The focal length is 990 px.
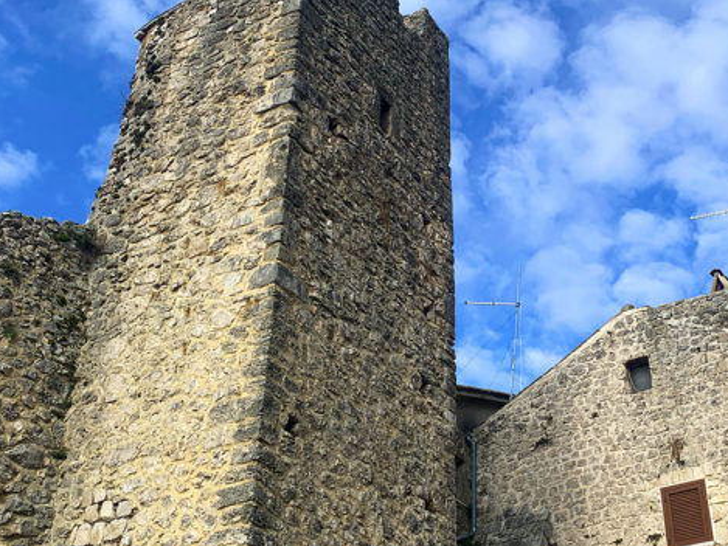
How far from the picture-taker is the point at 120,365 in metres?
9.78

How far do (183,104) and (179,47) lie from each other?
3.02 ft

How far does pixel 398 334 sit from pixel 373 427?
128 centimetres

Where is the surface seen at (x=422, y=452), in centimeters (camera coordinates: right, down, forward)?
(63, 190, 1046)

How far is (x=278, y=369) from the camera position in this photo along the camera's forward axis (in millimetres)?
8727

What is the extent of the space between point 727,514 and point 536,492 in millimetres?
2800

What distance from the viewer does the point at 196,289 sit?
31.3ft

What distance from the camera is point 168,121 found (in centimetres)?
1113

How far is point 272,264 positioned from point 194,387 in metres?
1.28

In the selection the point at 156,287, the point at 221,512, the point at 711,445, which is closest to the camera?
the point at 221,512

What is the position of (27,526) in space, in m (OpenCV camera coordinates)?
(-2.97, 2.27, 9.25)

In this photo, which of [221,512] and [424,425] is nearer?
[221,512]

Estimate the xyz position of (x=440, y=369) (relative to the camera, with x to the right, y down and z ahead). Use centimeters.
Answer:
(87, 111, 1125)

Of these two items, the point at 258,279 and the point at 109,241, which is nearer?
the point at 258,279

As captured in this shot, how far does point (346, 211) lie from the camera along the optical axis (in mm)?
10468

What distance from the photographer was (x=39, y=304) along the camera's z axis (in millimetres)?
10322

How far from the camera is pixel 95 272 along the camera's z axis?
10760 millimetres

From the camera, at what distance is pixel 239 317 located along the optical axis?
29.6 feet

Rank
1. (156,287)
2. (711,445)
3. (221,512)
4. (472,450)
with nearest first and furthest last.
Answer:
(221,512)
(156,287)
(711,445)
(472,450)

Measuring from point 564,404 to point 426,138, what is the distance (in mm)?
4430

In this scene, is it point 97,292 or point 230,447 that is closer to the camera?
point 230,447

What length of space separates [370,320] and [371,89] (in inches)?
118

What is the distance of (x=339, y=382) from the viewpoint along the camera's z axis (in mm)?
9509
